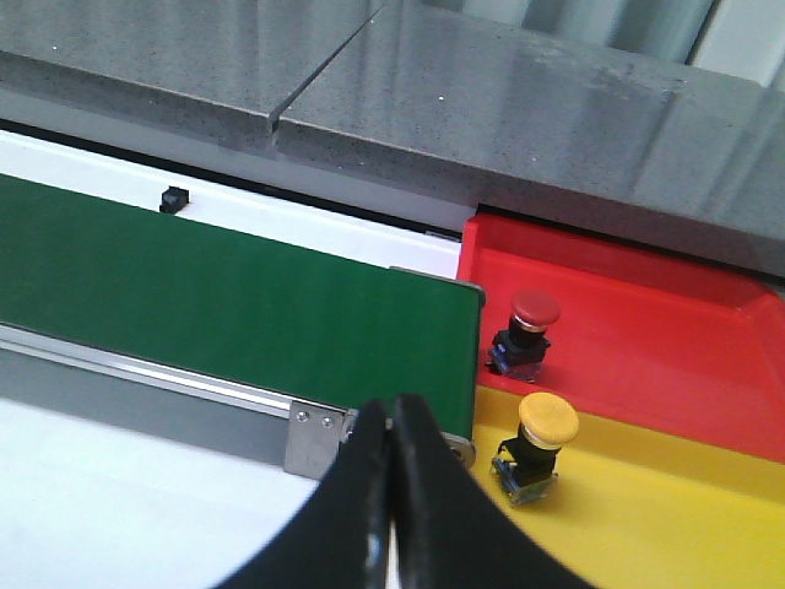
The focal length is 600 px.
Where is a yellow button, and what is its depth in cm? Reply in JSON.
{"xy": [548, 417], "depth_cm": 37.4}
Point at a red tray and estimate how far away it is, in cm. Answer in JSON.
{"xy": [669, 344], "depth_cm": 57.3}
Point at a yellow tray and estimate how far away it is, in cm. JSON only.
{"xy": [650, 508], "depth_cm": 42.4}
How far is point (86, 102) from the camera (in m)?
0.63
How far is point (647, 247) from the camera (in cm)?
62.6
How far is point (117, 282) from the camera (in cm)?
41.5
